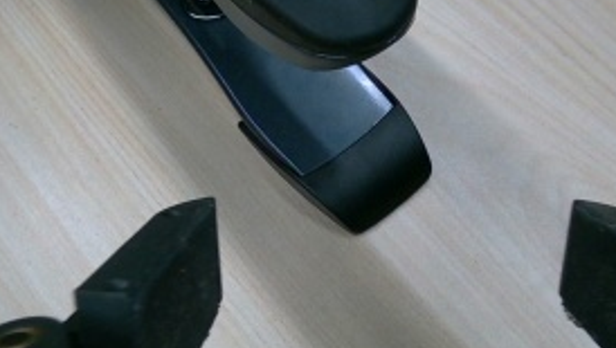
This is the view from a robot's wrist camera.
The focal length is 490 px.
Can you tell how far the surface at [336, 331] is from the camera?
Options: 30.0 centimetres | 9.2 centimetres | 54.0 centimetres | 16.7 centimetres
16.7 centimetres
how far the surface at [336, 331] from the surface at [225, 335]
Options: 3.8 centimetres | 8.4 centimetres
3.8 centimetres
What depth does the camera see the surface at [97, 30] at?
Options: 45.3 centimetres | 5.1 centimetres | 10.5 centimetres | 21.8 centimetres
21.8 centimetres
